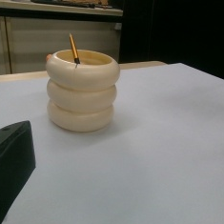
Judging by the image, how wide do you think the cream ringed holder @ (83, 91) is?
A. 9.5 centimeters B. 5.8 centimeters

A

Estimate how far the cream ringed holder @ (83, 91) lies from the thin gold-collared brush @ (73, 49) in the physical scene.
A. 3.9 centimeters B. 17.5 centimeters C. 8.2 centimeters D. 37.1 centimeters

C

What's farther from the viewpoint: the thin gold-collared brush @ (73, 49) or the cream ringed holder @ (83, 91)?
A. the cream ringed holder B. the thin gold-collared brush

B

